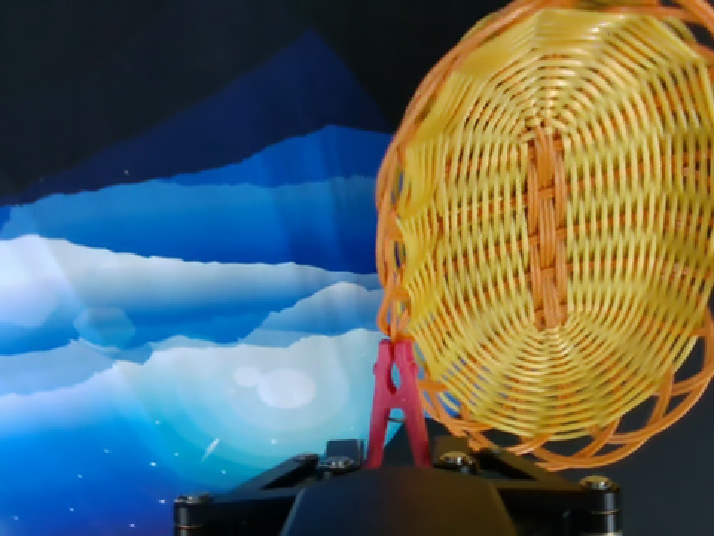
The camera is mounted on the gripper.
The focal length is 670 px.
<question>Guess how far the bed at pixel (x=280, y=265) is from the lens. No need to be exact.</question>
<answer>Not in this picture</answer>
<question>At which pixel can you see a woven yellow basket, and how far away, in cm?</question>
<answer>(x=573, y=224), 28 cm</answer>
